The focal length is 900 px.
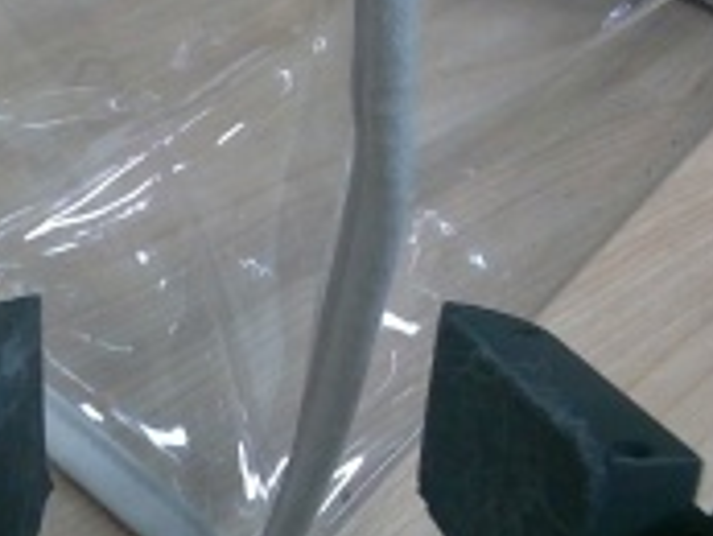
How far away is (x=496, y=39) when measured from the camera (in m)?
0.284

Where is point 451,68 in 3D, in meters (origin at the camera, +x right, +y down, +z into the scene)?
(0.025, -0.056, 0.271)

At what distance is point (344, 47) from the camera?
271 mm

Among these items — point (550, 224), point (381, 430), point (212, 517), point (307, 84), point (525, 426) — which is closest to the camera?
point (525, 426)

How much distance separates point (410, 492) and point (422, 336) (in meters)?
0.040

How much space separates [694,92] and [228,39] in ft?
0.430

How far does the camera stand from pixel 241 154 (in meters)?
0.237

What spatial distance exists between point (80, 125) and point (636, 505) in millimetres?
192

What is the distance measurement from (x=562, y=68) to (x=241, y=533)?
0.565 feet

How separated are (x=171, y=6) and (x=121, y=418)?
144 millimetres

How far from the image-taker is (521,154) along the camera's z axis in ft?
0.830

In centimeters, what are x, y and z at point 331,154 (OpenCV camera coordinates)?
(-0.8, -2.9, 24.2)

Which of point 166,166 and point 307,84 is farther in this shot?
point 307,84

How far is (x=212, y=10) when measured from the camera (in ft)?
0.899

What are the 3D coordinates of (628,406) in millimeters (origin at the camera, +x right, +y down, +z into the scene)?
(24, 13, 88)

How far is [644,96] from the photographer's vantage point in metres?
0.276

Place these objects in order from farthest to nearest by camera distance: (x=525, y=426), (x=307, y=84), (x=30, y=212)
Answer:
1. (x=307, y=84)
2. (x=30, y=212)
3. (x=525, y=426)

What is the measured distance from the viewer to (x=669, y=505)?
8.0 cm

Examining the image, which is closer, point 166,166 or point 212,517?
point 212,517

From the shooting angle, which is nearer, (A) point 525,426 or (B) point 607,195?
(A) point 525,426

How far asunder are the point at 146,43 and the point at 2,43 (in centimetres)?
4.2

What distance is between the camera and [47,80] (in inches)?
9.58

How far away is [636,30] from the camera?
296 millimetres
